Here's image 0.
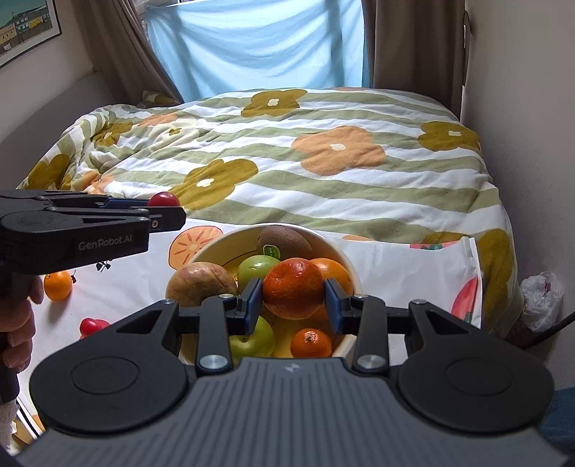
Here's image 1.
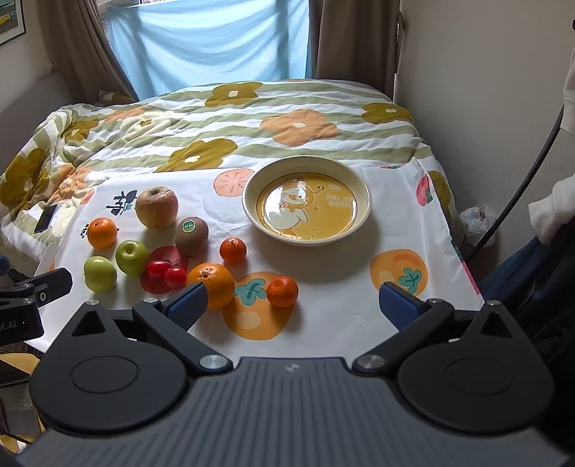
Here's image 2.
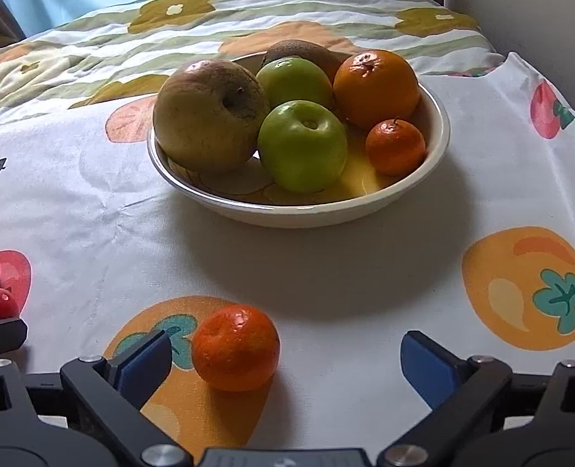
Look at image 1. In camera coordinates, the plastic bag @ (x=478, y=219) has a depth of 30 in.
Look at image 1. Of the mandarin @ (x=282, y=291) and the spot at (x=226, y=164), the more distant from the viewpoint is the spot at (x=226, y=164).
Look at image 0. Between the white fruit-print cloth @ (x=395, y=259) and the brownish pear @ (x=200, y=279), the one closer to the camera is the brownish pear.
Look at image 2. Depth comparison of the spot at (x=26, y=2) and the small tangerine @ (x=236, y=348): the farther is the spot at (x=26, y=2).
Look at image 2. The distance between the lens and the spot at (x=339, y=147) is 9 in.
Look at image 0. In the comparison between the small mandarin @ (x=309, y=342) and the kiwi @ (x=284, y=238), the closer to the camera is the small mandarin.
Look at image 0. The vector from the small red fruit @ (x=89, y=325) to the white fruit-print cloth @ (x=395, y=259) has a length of 16 in.
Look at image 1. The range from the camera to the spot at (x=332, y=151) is 34 in.
